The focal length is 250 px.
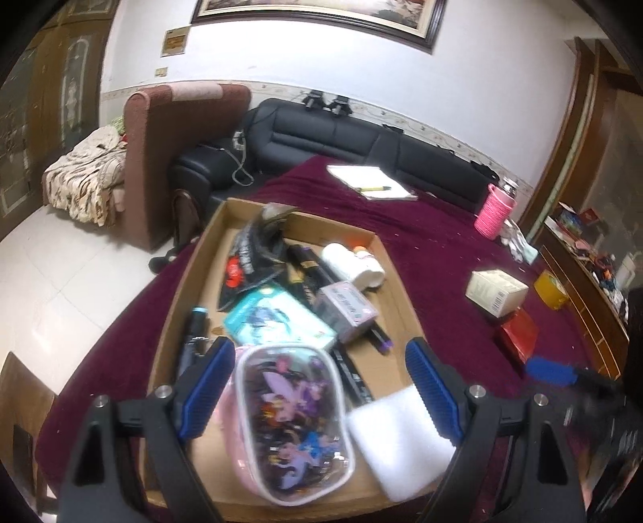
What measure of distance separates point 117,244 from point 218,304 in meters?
1.579

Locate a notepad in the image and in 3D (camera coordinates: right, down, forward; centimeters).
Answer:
[371, 187], at (12.1, -20.1, 56.4)

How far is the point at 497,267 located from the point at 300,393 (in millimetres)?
543

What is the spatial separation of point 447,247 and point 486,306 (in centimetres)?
18.2

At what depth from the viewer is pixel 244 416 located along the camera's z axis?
3.97 inches

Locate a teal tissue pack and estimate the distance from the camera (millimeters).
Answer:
(277, 318), 180 millimeters

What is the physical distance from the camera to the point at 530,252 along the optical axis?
0.544 meters

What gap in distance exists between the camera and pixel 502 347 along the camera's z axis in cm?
27.2

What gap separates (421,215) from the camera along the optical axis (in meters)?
0.544

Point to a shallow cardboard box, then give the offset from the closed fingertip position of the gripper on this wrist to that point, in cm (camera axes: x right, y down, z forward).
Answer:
(189, 282), offset (-10.8, -2.6, 5.2)

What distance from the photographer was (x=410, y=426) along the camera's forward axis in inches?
5.01

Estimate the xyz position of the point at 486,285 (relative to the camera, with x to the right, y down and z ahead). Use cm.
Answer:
(24.5, 2.2, 30.9)

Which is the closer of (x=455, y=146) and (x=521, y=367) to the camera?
(x=521, y=367)

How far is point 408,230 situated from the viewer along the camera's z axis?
17.95 inches

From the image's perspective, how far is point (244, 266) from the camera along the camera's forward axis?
19.9 centimetres

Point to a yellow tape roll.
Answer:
(550, 290)

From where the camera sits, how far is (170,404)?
6.3cm

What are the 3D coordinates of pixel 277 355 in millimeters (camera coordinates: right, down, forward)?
(-25, 48, 134)

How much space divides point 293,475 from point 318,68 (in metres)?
1.908

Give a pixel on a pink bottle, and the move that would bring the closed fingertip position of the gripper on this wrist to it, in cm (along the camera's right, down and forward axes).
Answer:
(494, 209), offset (47.5, -20.3, 41.3)

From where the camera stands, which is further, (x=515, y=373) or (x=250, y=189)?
(x=250, y=189)

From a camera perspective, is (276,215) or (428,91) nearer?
(276,215)

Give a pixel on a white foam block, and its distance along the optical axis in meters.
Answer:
(397,439), 0.121 meters
